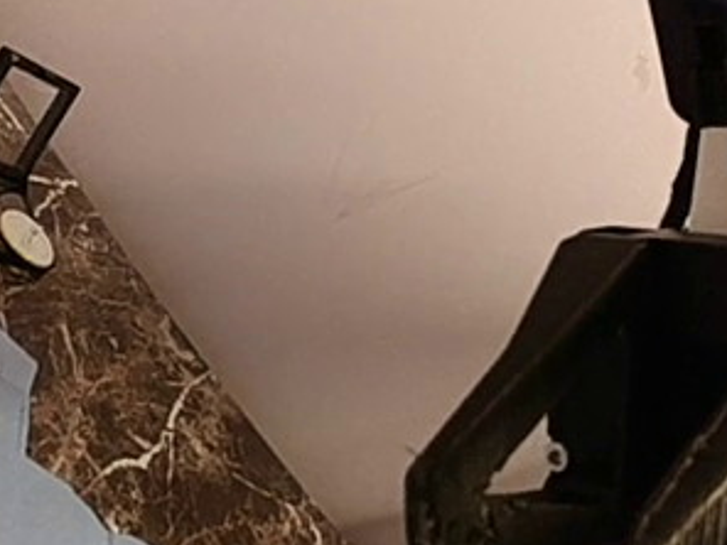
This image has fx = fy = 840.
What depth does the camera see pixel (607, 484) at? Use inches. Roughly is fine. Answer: 6 in
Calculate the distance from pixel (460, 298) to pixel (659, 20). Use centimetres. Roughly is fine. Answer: 51 cm
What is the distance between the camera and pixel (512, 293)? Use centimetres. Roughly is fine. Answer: 65 cm
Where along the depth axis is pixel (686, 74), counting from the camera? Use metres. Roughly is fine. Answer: 0.16 m
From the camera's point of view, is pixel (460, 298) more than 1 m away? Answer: no
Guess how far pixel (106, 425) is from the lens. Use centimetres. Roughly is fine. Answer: 44 cm
